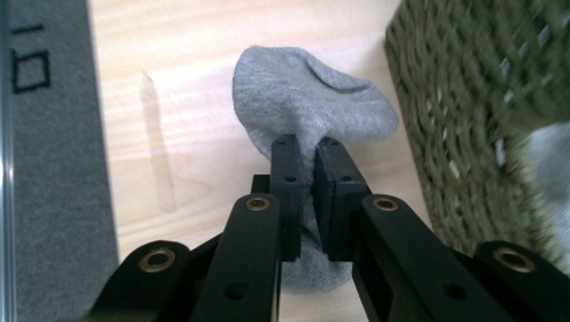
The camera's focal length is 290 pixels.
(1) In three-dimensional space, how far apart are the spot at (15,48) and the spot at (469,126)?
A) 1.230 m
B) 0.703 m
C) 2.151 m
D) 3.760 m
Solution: A
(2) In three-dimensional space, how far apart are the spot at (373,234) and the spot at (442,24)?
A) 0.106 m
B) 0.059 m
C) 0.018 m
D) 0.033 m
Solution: A
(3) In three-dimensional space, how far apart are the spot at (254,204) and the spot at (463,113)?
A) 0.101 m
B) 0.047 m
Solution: A
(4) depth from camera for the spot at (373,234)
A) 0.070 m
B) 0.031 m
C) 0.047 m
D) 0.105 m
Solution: A
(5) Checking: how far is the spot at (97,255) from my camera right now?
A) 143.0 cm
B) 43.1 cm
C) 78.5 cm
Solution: C
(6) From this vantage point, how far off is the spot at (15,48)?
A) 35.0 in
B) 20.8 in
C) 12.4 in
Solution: A
